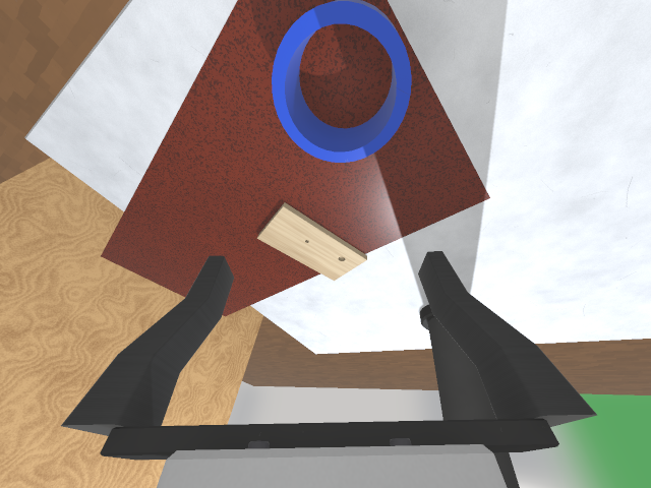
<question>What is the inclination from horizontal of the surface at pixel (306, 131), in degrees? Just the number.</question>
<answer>89</answer>
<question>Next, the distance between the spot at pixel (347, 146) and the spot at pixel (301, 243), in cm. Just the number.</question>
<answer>17.0</answer>
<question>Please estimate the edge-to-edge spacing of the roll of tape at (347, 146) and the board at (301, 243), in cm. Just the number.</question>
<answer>10.0</answer>
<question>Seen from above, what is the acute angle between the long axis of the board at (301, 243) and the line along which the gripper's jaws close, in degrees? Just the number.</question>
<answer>38</answer>
